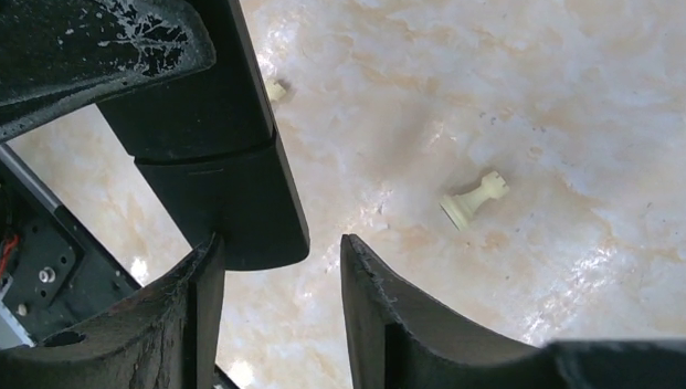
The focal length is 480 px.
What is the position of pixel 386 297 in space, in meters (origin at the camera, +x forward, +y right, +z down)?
(0.095, 0.008, 0.020)

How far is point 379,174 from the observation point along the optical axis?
0.318 metres

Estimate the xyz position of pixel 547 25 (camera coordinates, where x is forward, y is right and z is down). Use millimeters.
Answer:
(283, 117, -97)

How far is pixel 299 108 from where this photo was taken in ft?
1.072

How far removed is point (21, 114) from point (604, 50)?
0.290 m

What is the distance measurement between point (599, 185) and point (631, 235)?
0.033 m

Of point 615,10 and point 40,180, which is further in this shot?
point 40,180

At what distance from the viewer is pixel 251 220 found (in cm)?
13.7

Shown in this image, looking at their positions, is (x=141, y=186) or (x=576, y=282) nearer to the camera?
(x=576, y=282)

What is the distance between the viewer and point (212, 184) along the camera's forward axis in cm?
12.3

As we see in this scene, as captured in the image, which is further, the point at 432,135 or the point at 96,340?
the point at 432,135

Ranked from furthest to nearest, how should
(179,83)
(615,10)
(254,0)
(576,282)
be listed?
1. (254,0)
2. (576,282)
3. (615,10)
4. (179,83)

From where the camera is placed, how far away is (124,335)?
0.231 ft

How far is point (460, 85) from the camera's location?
299 mm

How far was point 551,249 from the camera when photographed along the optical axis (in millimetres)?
296

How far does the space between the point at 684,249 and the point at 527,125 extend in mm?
105

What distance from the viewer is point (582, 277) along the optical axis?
294 mm

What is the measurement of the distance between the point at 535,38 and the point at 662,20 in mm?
62

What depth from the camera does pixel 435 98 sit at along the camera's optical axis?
303 mm

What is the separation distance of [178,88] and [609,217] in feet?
0.875

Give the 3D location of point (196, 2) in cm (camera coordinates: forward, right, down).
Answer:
(8.4, -2.7, -3.5)

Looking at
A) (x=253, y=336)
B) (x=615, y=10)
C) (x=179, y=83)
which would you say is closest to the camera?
(x=179, y=83)

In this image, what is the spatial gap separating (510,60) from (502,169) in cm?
6.5
